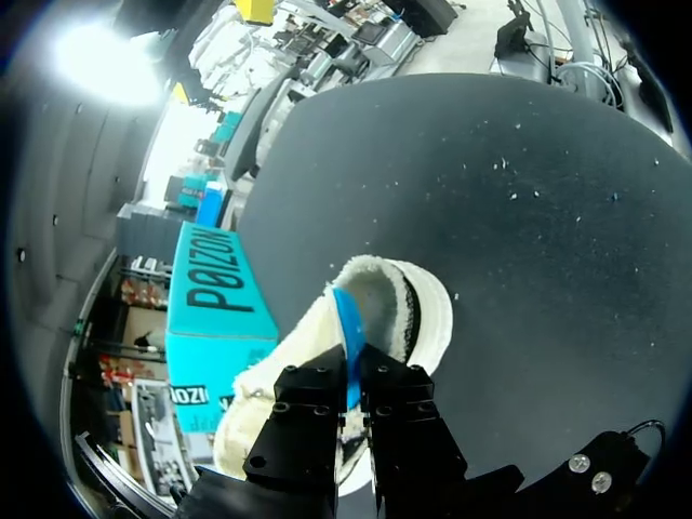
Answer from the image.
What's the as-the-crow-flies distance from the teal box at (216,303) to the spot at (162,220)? 157.5 centimeters
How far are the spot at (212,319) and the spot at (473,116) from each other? 35.6 centimeters
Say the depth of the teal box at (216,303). 27.9 centimeters
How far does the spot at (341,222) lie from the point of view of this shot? 23.8 centimeters
